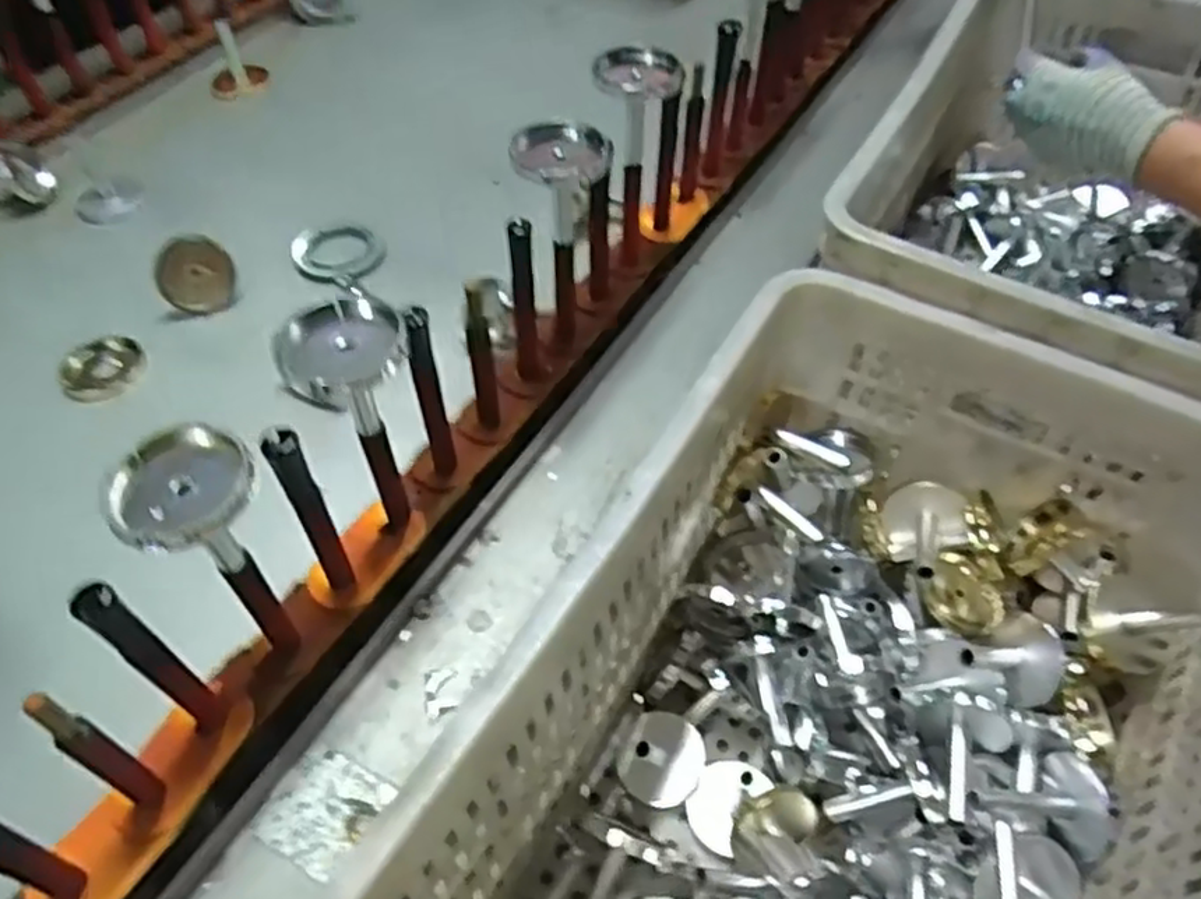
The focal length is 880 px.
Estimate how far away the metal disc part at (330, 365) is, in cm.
48.9
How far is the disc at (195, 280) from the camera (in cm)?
76.9
